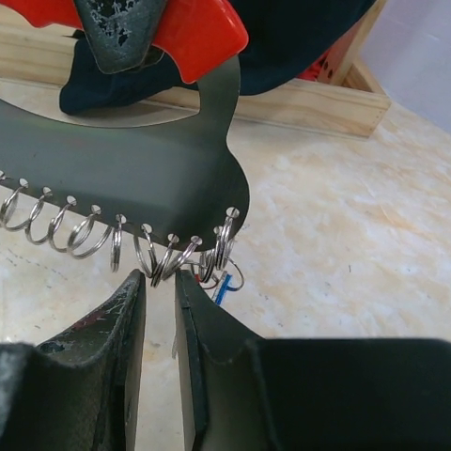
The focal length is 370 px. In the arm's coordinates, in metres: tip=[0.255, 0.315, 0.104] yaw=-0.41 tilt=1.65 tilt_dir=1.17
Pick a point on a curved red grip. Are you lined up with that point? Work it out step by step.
Curved red grip: at (202, 33)
Spot straight below the gripper: (162, 278)
Error right in the picture: about -0.005 m (measured in the arm's xy plane; from this camera angle, the point appears right of the landing spot)
Error up in the picture: about 0.010 m
Picture right, in the arm's axes = (cos(yaw), sin(yaw)) = (cos(-0.41), sin(-0.41)) = (0.917, -0.399)
Picture up, in the arm's axes = (-sin(yaw), cos(yaw)) = (0.399, 0.917)
Move = error right * picture right + error up * picture up = -0.005 * (0.917, -0.399) + 0.010 * (0.399, 0.917) = (-0.001, 0.011) m
Target = tip + move = (0.255, 0.315) + (-0.001, 0.011) = (0.254, 0.326) m
Distance to move = sqrt((-0.001)^2 + 0.011^2) = 0.011 m
Lined up (within 0.02 m)? 0.011 < 0.02, so yes
